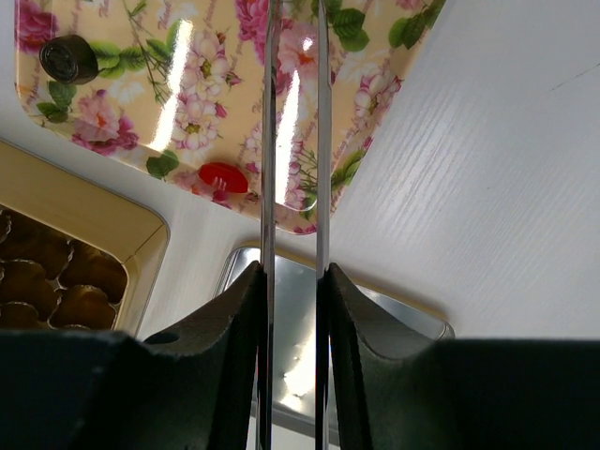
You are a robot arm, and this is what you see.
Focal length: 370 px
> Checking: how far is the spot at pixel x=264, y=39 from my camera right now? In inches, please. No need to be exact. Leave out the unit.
8
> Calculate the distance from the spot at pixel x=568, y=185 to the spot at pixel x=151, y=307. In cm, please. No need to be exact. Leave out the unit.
32
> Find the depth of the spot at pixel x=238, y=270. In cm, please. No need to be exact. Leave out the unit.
28
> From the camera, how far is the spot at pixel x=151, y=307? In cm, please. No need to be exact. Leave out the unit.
32
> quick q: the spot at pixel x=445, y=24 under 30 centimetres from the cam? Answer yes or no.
yes
